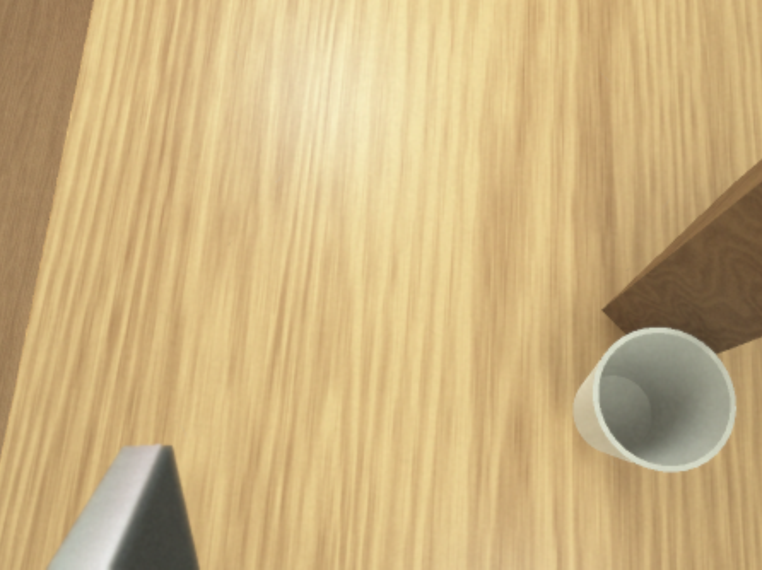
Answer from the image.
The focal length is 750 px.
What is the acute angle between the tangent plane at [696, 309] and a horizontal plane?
90°.
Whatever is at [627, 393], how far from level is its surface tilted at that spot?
1°.
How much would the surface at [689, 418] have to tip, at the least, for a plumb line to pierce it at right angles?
83°.
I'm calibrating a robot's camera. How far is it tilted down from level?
76°.
